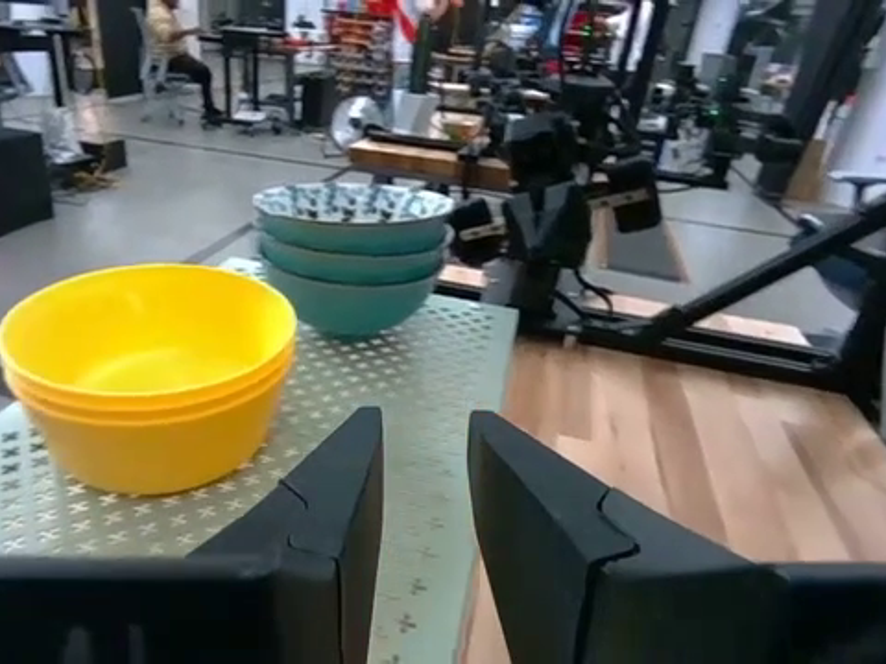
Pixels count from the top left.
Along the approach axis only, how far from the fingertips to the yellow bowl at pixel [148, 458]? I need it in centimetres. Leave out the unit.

10.5

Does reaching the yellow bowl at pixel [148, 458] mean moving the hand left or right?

left

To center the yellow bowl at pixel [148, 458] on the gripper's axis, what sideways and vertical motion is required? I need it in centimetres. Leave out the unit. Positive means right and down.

(-10.1, 6.8)

